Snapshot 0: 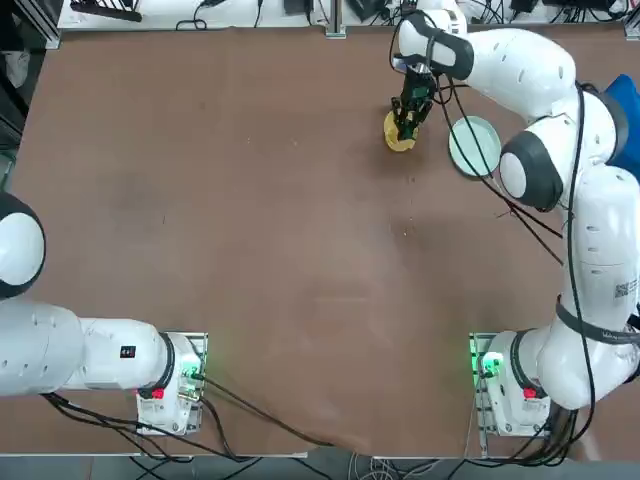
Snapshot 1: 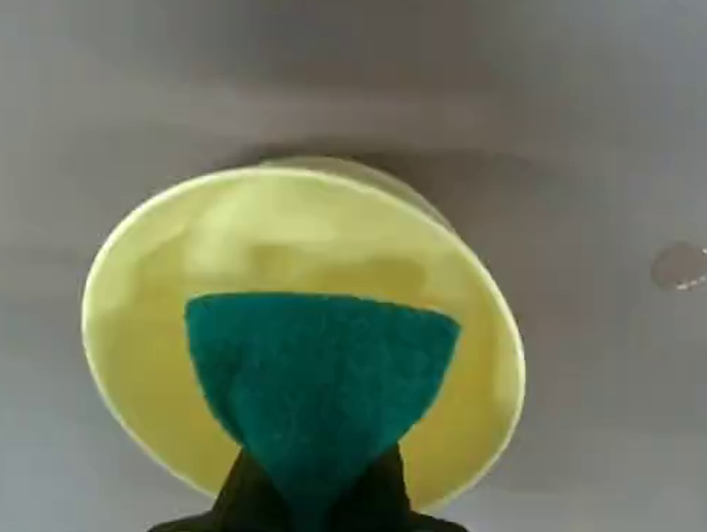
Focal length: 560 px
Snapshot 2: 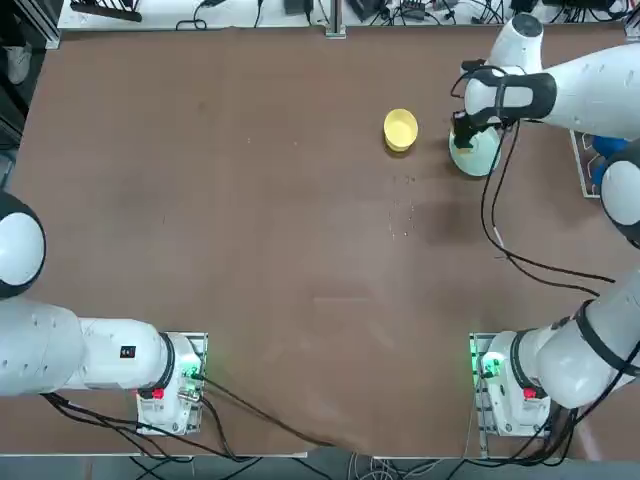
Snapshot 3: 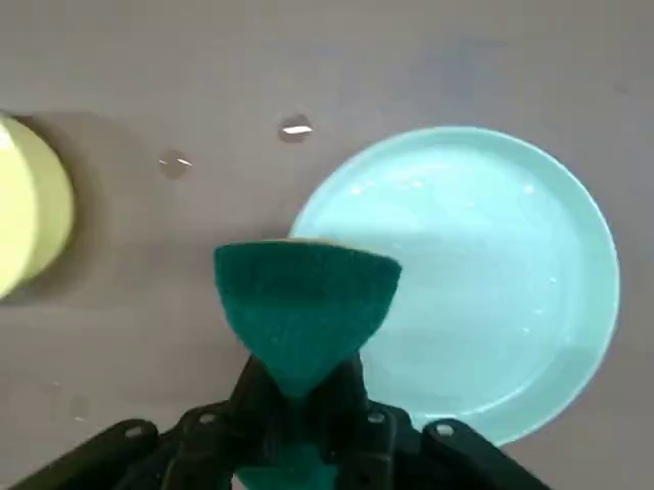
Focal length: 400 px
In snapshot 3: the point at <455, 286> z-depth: 9.0 inches
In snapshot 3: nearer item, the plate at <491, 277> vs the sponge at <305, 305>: the sponge
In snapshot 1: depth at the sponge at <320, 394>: 4.8 inches
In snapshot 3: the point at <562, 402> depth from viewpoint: 8.7 inches
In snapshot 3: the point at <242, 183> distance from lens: 9.0 inches
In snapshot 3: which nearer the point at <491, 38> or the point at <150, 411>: the point at <491, 38>
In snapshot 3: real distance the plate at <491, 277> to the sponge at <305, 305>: 5.7 inches
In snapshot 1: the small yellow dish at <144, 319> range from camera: 6.6 inches
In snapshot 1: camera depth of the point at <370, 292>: 7.1 inches
